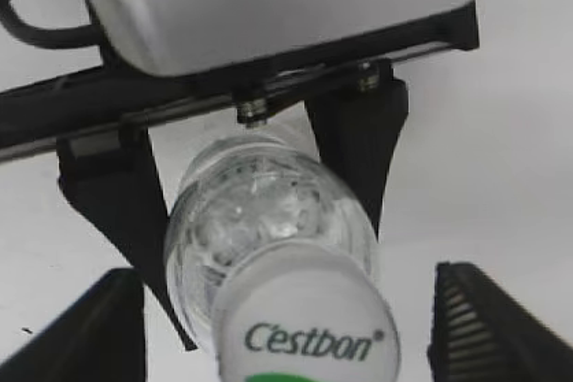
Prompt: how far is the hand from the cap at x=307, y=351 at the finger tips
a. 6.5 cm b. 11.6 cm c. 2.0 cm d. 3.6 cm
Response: c. 2.0 cm

